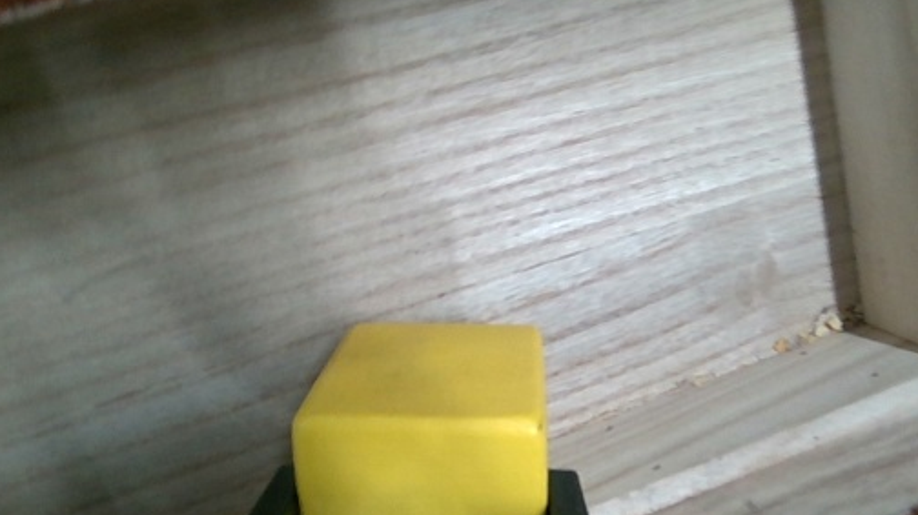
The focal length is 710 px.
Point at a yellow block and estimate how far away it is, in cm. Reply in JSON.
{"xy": [419, 432], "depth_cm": 13.4}
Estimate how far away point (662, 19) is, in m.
0.201
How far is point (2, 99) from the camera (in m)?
0.169
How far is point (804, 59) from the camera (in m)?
0.213
